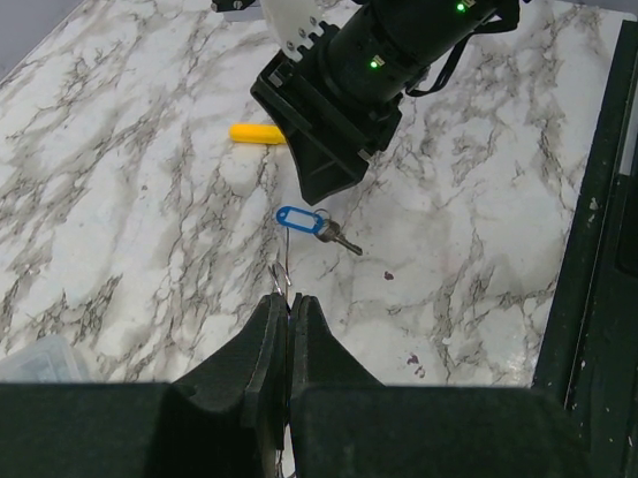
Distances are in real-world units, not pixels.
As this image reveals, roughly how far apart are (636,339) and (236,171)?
0.40 m

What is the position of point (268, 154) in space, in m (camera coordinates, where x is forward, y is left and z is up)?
(0.494, 0.055, 0.091)

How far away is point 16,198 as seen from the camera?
49.0cm

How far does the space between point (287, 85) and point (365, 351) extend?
22.2cm

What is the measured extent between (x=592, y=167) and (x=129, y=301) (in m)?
0.48

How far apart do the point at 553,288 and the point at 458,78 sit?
269 millimetres

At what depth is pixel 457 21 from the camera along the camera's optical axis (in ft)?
0.81

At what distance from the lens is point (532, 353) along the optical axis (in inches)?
14.69

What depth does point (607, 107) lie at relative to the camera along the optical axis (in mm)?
496

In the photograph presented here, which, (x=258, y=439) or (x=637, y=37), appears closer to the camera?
(x=258, y=439)

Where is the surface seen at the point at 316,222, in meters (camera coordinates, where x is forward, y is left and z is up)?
(0.443, 0.003, 0.016)

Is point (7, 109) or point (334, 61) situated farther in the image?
point (7, 109)

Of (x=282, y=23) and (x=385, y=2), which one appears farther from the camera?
(x=282, y=23)

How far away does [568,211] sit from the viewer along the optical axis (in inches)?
17.20

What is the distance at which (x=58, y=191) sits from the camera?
0.49 metres

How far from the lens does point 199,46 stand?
59.2 cm

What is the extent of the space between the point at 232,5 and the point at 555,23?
461mm

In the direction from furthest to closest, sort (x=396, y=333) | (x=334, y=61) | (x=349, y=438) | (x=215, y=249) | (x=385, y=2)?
(x=215, y=249) > (x=396, y=333) > (x=334, y=61) > (x=385, y=2) > (x=349, y=438)

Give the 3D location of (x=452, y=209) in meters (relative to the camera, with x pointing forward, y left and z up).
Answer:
(0.446, -0.131, 0.029)

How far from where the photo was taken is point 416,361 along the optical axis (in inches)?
14.80

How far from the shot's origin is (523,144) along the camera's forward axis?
479mm

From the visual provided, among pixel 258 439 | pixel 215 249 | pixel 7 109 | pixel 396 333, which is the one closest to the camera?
pixel 258 439

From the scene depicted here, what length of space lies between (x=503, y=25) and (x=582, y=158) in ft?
0.86
